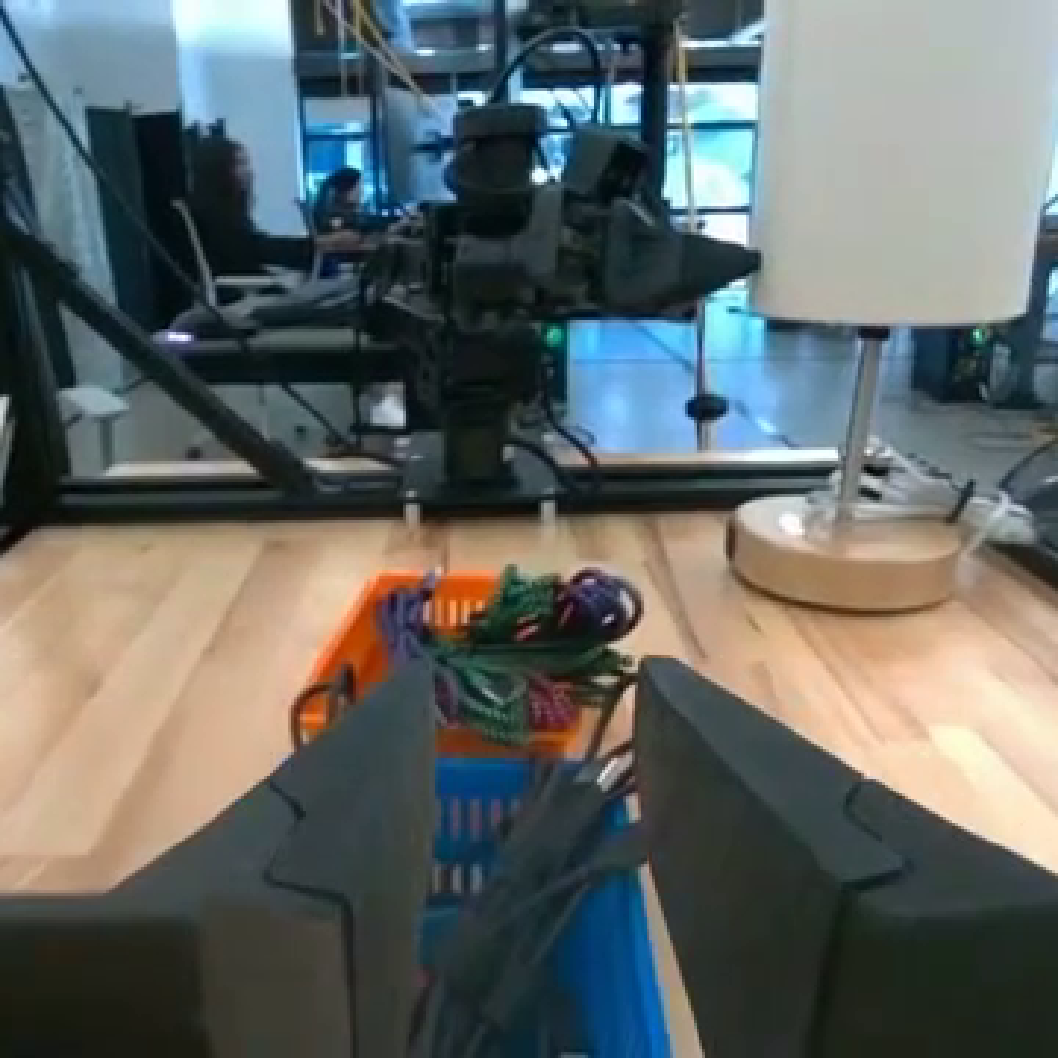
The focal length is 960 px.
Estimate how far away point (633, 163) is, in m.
0.61
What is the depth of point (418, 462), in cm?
81.7
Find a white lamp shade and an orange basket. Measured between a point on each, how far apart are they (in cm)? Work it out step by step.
White lamp shade: pixel (906, 83), depth ≈ 47.4 cm
Orange basket: pixel (357, 630), depth ≈ 44.9 cm
Difference across the image ≈ 38.5 cm
Depth difference = 47.4 - 44.9 = 2.5 cm
Total distance = √(difference across the image² + depth difference²) = √(38.5² + 2.5²) = 38.6 cm
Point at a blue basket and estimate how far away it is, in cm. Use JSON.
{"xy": [598, 959], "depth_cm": 26.2}
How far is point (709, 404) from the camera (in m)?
1.40
